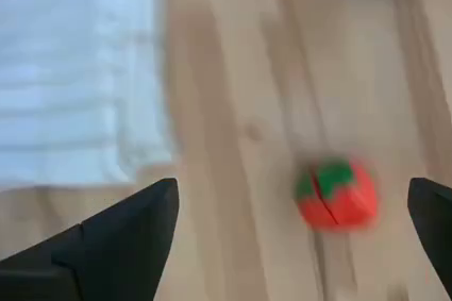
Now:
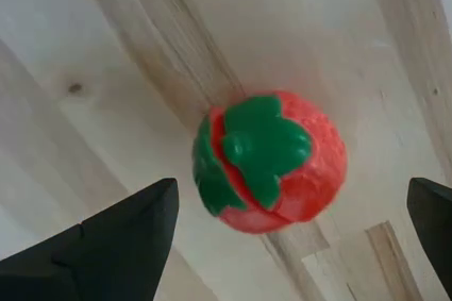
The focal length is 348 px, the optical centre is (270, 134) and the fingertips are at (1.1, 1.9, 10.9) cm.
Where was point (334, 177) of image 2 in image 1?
[366, 203]
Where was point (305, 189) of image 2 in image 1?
[349, 205]
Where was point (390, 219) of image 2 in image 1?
[406, 285]
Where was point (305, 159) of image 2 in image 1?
[353, 188]
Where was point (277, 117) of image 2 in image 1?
[344, 164]
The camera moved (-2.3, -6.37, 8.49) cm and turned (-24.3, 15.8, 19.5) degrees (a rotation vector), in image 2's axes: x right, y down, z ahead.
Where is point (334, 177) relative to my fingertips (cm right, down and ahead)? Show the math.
In image 1: (366, 203)
Lens distortion: small
Corrected for the turn = (366, 203) rotated by (24.3, -15.8, -19.5) degrees = (261, 36)
Disparity in y = 36 - 177 = -141 px
Pixels from centre = 36 - 134 = -98 px
Depth = (focal length * move down - pixels from centre * move ahead) / disparity = (348 * (-6.37) - (-98) * 8.49) / (-141) = (-2216.76 - (-832.02)) / (-141) = -1384.74 / (-141) = 9.8 cm
Right of the camera = (x - centre x) * depth / focal length = (334 - 270) * 9.8 / 348 = 1.8 cm
Down from the camera = (y - centre y) * depth / focal length = (177 - 134) * 9.8 / 348 = 1.2 cm
From the fingertips = (right, down, depth) - fingertips = (1.8, 1.2, 9.8) - (1.1, 1.9, 10.9) = (0.7, -0.7, -1.1) cm
Between the fingers? yes
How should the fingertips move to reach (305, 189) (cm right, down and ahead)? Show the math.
In image 1: (349, 205)
Lens distortion: small
Corrected for the turn = (349, 205) rotated by (24.3, -15.8, -19.5) degrees = (246, 43)
Disparity in y = 43 - 189 = -146 px
Pixels from centre = 43 - 134 = -91 px
Depth = (focal length * move down - pixels from centre * move ahead) / disparity = (348 * (-6.37) - (-91) * 8.49) / (-146) = (-2216.76 - (-772.59)) / (-146) = -1444.17 / (-146) = 9.9 cm
Right of the camera = (x - centre x) * depth / focal length = (305 - 270) * 9.9 / 348 = 1.0 cm
Down from the camera = (y - centre y) * depth / focal length = (189 - 134) * 9.9 / 348 = 1.6 cm
From the fingertips = (right, down, depth) - fingertips = (1.0, 1.6, 9.9) - (1.1, 1.9, 10.9) = (-0.1, -0.3, -1.0) cm
Between the fingers? yes
